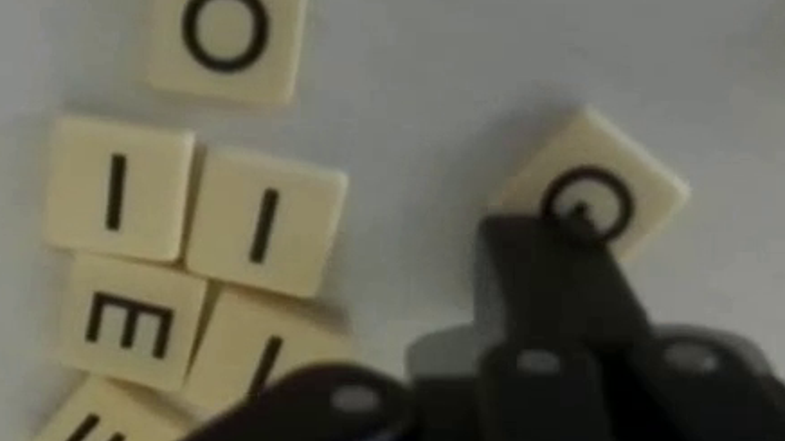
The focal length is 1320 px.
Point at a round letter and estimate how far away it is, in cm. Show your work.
Pixel: (605, 189)
Endpoints: (532, 151), (642, 241)
Apparent size = sqrt((642 - 532)^2 + (241 - 151)^2) = 142 px
Real size ≈ 1.9 cm
Distance from the camera = focal length * real size / apparent size = 1320 * 1.9 / 142 = 17.7 cm
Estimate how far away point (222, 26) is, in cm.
16.0
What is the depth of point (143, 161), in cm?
16.8
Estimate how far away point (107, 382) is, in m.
0.183
